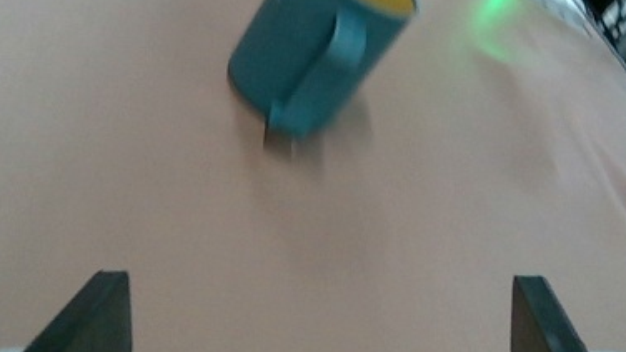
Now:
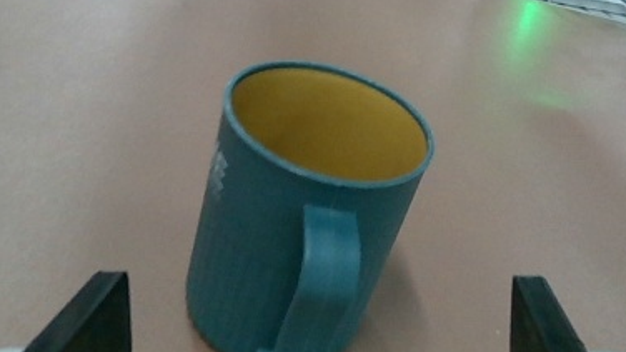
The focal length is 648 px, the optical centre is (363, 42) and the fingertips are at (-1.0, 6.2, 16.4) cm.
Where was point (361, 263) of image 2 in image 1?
[364, 52]
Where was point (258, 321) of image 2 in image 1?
[282, 80]
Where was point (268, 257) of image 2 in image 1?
[304, 40]
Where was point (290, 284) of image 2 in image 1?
[315, 56]
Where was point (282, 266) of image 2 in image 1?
[310, 47]
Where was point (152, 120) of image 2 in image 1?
out of view
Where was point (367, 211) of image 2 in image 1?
[373, 25]
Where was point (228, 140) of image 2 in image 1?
out of view
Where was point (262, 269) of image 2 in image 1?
[296, 47]
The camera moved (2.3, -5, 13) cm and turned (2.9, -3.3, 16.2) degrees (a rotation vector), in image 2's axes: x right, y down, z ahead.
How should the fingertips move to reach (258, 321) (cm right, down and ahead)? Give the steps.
In image 1: (282, 80)
Lens distortion: small
With the camera's turn undone = (282, 80) rotated by (-2.9, 3.3, -16.2) degrees = (337, 128)
Disparity in y = 128 - 321 = -193 px
Pixels from centre = 128 - 42 = 86 px
Depth = (focal length * move down - pixels from centre * move ahead) / disparity = (648 * (-5) - 86 * 13) / (-193) = (-3240 - 1118) / (-193) = -4358 / (-193) = 22.6 cm
Right of the camera = (x - centre x) * depth / focal length = (258 - 363) * 22.6 / 648 = -3.7 cm
Down from the camera = (y - centre y) * depth / focal length = (321 - 42) * 22.6 / 648 = 9.7 cm
From the fingertips = (right, down, depth) - fingertips = (-3.7, 9.7, 22.6) - (-1.0, 6.2, 16.4) = (-2.7, 3.5, 6.2) cm
Between the fingers? no
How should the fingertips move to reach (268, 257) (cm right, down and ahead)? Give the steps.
In image 1: (304, 40)
Lens distortion: small
With the camera's turn undone = (304, 40) rotated by (-2.9, 3.3, -16.2) degrees = (347, 84)
Disparity in y = 84 - 257 = -173 px
Pixels from centre = 84 - 42 = 42 px
Depth = (focal length * move down - pixels from centre * move ahead) / disparity = (648 * (-5) - 42 * 13) / (-173) = (-3240 - 546) / (-173) = -3786 / (-173) = 21.9 cm
Right of the camera = (x - centre x) * depth / focal length = (268 - 363) * 21.9 / 648 = -3.2 cm
Down from the camera = (y - centre y) * depth / focal length = (257 - 42) * 21.9 / 648 = 7.3 cm
From the fingertips = (right, down, depth) - fingertips = (-3.2, 7.3, 21.9) - (-1.0, 6.2, 16.4) = (-2.2, 1.1, 5.5) cm
Between the fingers? no
